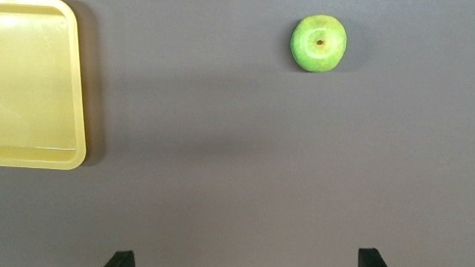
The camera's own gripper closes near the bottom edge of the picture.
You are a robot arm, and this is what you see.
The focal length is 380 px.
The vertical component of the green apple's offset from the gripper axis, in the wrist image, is 126mm up.
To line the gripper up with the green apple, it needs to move 76mm to the right.
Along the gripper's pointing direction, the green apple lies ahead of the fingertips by 350mm.
